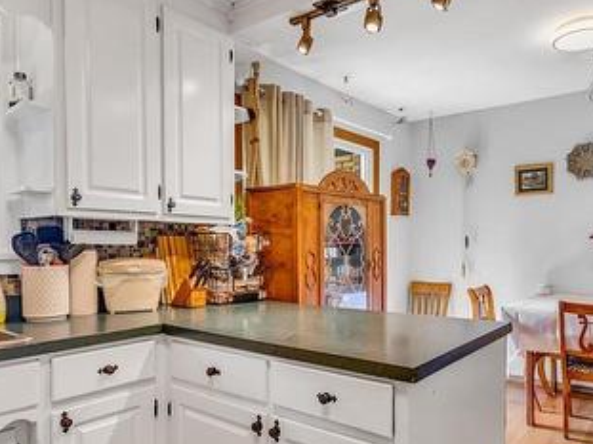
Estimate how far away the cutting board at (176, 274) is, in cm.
235.7
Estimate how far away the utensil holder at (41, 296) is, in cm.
184.5
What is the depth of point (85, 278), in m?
1.992
